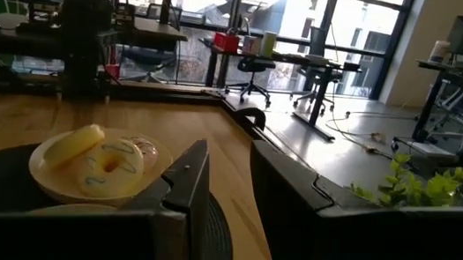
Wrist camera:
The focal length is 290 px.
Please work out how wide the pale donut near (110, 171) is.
82 mm, roughly.

